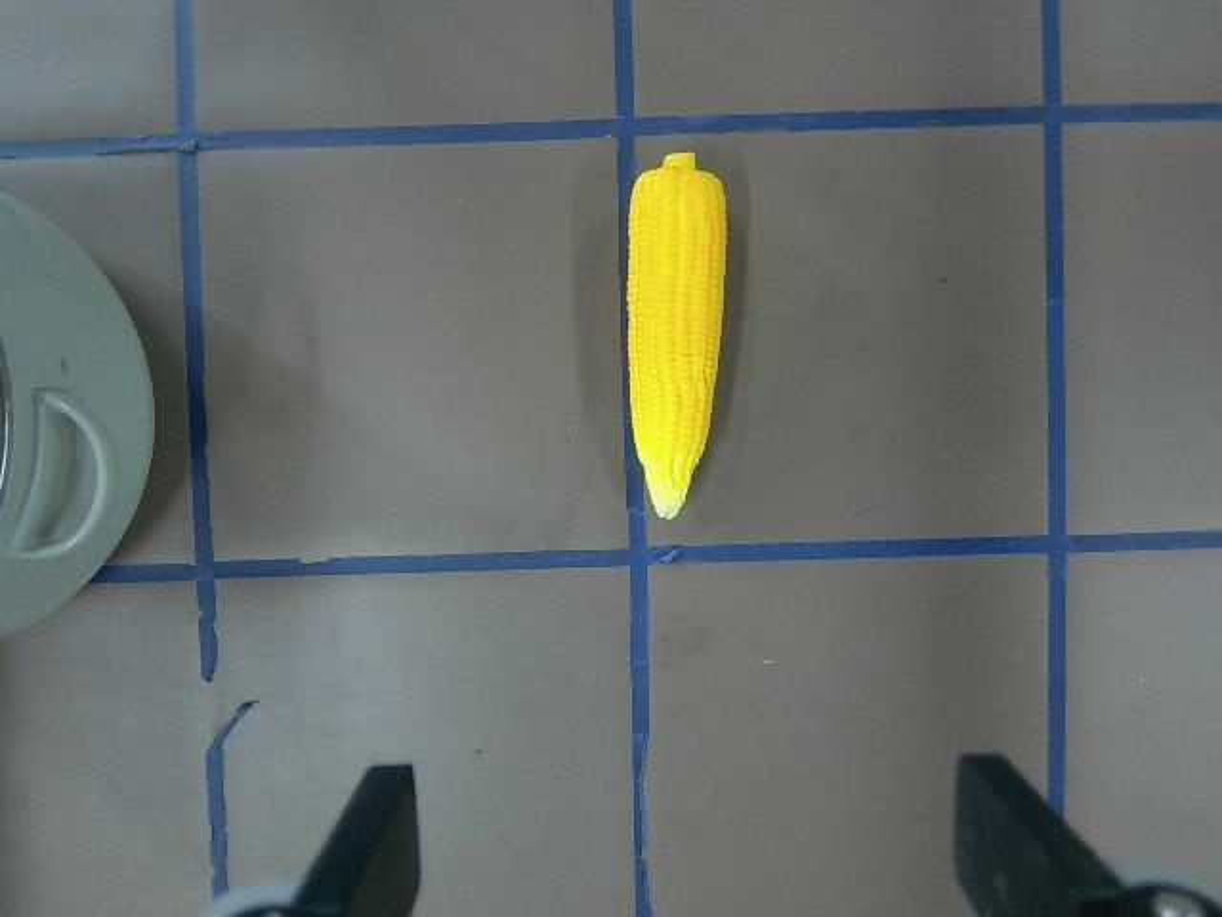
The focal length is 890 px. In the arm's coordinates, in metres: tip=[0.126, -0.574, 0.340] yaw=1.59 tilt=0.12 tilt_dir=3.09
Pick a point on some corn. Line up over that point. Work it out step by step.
Corn: pixel (676, 211)
Where the gripper would land: (637, 572)
Error right in the picture ~ 0.023 m
Error up in the picture ~ 0.187 m
Picture right, in the arm's axes = (cos(yaw), sin(yaw)) = (cos(1.59), sin(1.59)) = (-0.019, 1.000)
Picture up, in the arm's axes = (-sin(yaw), cos(yaw)) = (-1.000, -0.019)
Move = error right * picture right + error up * picture up = 0.023 * (-0.019, 1.000) + 0.187 * (-1.000, -0.019) = (-0.187, 0.019) m
Goal = tip + move = (0.126, -0.574) + (-0.187, 0.019) = (-0.061, -0.555) m
Distance to move = sqrt((-0.187)**2 + 0.019**2) = 0.188 m
Already lined up (within 0.02 m)? 0.188 >= 0.02, so no
